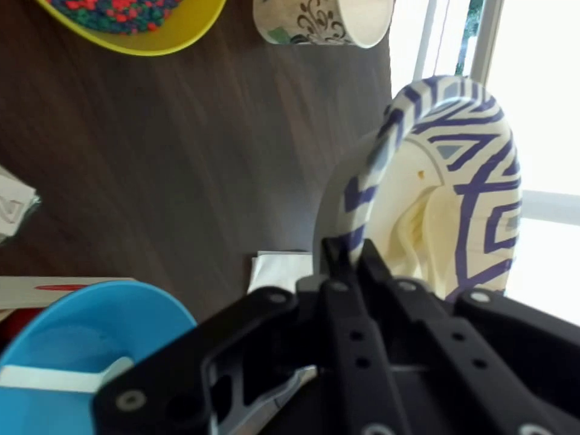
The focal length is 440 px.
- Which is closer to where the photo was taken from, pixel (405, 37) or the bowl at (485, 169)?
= bowl at (485, 169)
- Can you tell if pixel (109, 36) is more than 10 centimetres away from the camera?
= Yes
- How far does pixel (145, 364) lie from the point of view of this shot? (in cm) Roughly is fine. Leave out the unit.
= 9
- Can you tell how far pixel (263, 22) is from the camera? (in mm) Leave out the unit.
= 440
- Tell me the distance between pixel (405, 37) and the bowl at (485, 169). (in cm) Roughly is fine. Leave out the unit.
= 97
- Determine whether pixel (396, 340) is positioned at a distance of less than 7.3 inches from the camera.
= Yes
